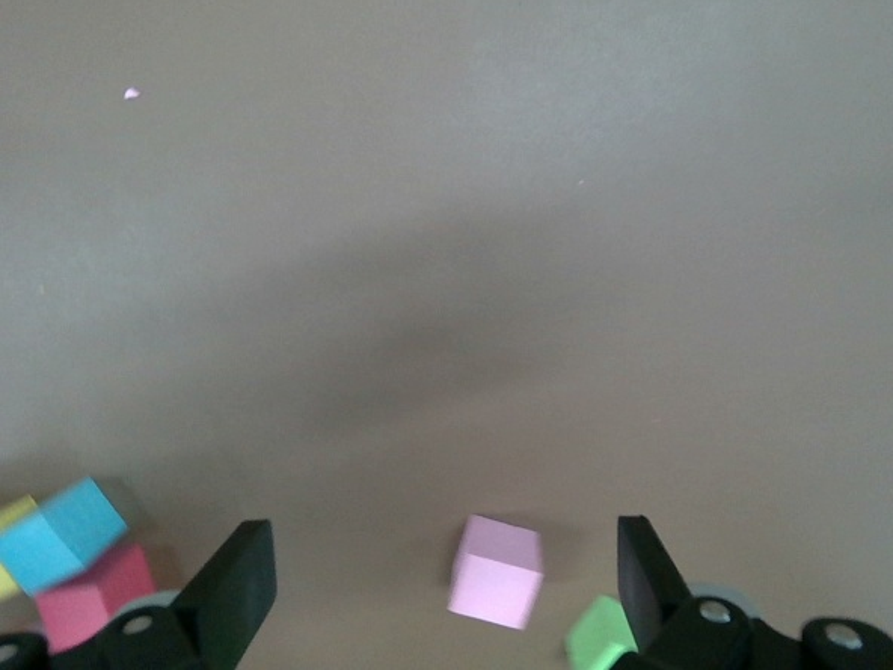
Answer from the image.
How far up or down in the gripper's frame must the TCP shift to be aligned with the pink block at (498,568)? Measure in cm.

18.9 down

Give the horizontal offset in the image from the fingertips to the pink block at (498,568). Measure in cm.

2.4 right

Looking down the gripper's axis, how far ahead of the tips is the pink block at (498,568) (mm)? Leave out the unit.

297

